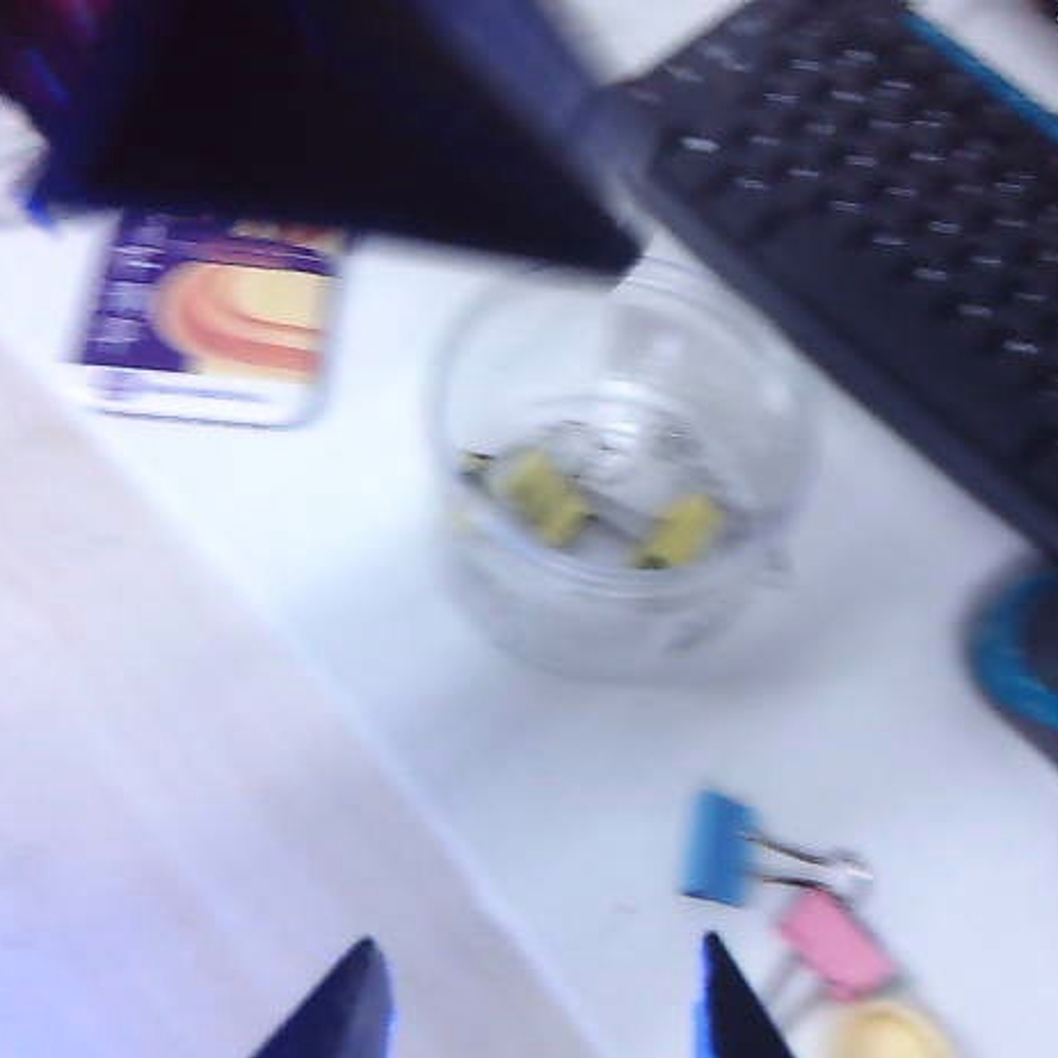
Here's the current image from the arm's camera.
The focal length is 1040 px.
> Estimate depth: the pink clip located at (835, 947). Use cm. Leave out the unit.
26.2
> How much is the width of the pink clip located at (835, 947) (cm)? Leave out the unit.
1.7
